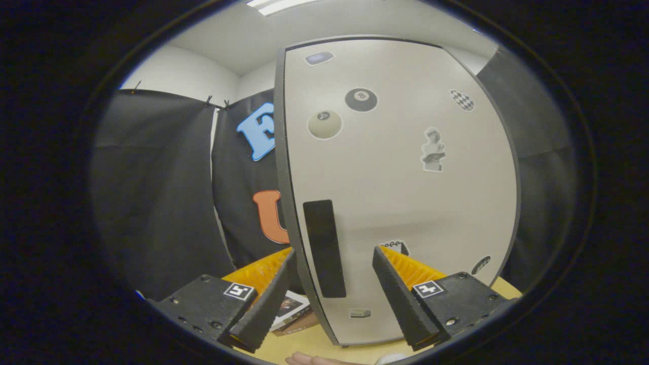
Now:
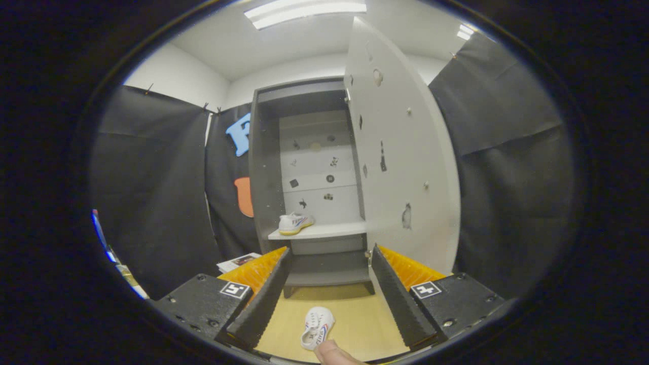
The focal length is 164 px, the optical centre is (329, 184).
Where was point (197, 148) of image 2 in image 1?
[201, 152]
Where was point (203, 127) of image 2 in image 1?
[206, 126]
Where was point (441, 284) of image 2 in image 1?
on the gripper
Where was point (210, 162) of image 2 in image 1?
[215, 169]
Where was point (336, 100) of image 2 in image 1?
hidden
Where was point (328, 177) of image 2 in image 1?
hidden
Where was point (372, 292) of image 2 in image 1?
hidden
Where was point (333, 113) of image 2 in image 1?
hidden
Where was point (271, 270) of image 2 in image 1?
on the gripper
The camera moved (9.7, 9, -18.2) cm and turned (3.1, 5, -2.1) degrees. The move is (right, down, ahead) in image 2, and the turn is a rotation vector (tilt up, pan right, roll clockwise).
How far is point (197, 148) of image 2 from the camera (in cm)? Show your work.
Match in image 1: (201, 152)
Lens distortion: too large to triangulate
Estimated depth ~ 88.2 cm
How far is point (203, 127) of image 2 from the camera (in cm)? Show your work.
Match in image 1: (206, 126)
Lens distortion: too large to triangulate
Estimated depth ~ 92.8 cm
